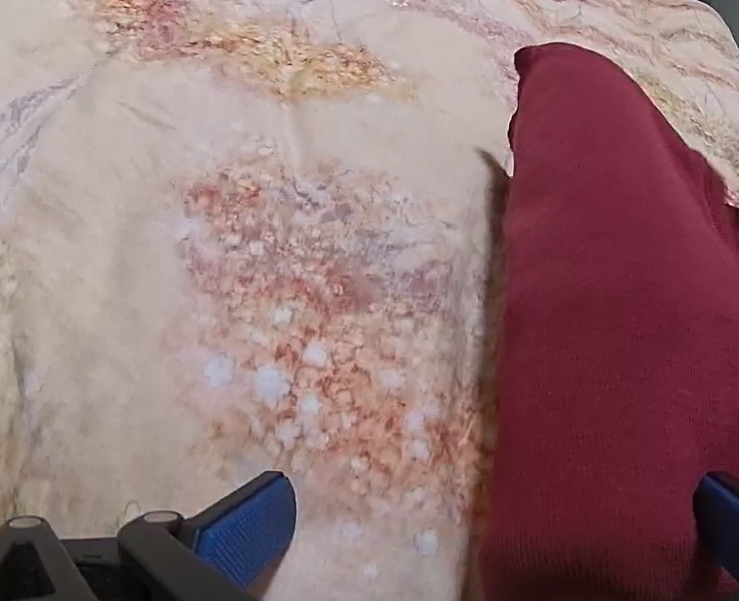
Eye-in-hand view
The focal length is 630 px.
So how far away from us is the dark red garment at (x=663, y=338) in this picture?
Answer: 146mm
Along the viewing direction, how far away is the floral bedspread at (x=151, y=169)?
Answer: 216mm
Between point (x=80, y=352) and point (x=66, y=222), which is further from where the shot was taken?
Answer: point (x=66, y=222)
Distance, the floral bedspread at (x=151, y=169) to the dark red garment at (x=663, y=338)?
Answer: 179mm
